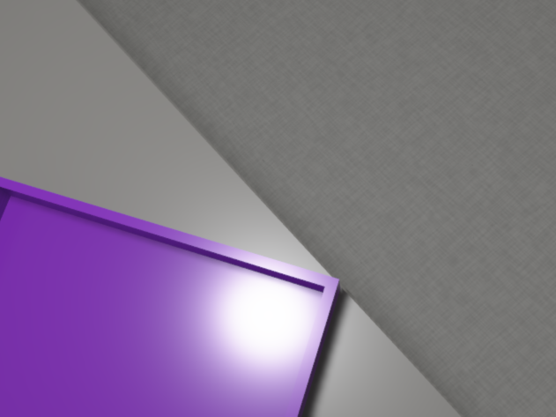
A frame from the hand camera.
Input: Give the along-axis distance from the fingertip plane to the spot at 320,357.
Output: 237 millimetres
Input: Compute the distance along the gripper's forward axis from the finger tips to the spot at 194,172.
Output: 337 millimetres
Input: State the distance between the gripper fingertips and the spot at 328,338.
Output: 320 millimetres
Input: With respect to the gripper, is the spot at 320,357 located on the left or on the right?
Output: right
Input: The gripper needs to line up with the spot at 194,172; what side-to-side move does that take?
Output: 27 millimetres left
